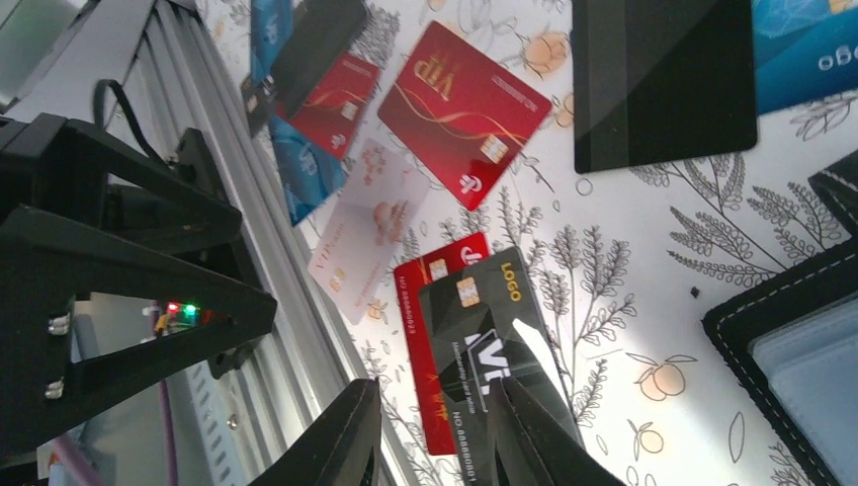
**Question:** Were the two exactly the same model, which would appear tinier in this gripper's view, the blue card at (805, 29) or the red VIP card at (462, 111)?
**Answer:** The red VIP card.

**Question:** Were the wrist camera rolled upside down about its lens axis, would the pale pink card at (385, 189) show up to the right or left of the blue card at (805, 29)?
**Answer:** Right.

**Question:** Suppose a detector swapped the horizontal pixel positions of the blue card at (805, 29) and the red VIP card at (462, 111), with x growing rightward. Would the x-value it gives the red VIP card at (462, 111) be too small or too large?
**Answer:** Too large.

